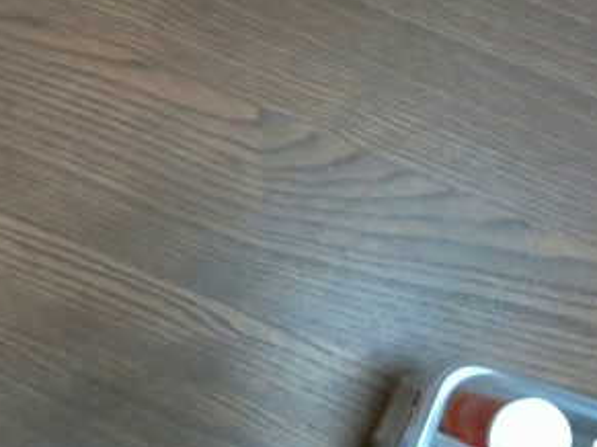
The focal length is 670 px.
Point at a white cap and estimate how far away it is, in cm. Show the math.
Pixel: (528, 427)
Opposite edges: (489, 439), (571, 439)
Size in the image = 571 - 489 = 82 px
Physical size ≈ 3.5 cm
Depth = focal length * physical size / size in the image = 670 * 3.5 / 82 = 28.6 cm
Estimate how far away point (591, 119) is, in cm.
42.5
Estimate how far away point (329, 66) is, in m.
0.42
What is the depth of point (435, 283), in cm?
41.9
